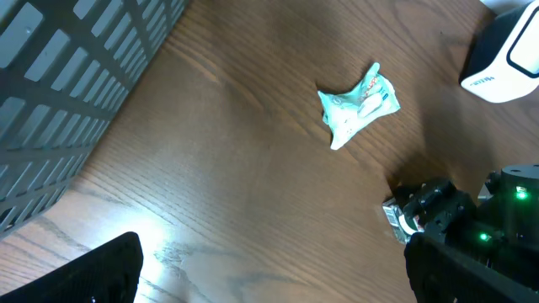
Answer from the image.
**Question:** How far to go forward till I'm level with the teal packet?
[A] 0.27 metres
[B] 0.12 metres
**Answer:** [A] 0.27 metres

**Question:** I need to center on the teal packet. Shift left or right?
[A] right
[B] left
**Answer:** [A] right

